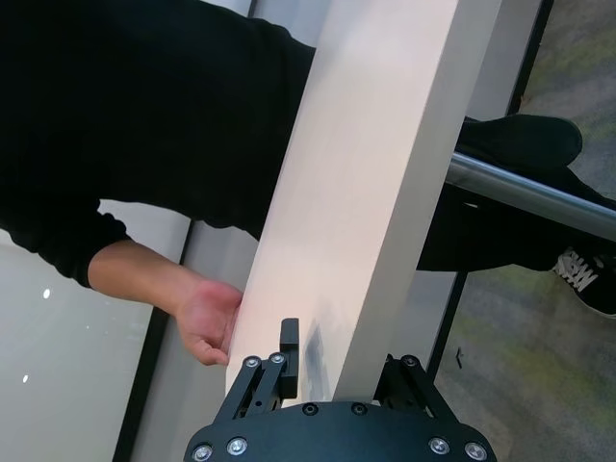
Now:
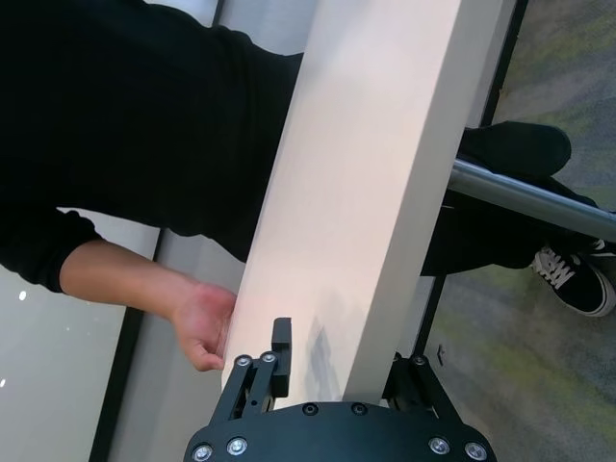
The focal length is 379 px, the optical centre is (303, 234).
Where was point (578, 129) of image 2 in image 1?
[602, 135]
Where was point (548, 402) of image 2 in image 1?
[569, 404]
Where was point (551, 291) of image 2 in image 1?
[573, 293]
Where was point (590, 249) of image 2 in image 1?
[613, 252]
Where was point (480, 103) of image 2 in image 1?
[502, 109]
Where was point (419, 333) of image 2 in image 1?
[437, 336]
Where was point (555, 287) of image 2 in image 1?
[578, 290]
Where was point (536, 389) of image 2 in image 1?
[557, 391]
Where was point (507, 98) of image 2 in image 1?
[529, 104]
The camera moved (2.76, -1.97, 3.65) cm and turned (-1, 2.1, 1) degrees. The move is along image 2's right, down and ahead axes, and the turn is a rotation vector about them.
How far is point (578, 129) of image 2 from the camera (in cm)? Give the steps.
In image 1: (602, 135)
Lens distortion: small
Without the rotation = (602, 135) rotated by (1, -2.1, -1) degrees = (580, 126)
Disparity in y = 126 - 129 = -3 px, too small to triangulate
Depth by eye: about 99.0 cm
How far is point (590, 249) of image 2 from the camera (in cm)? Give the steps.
In image 1: (613, 252)
Lens distortion: small
Without the rotation = (613, 252) rotated by (1, -2.1, -1) degrees = (591, 240)
Disparity in y = 240 - 249 = -9 px, too small to triangulate
Depth by eye: about 81.3 cm
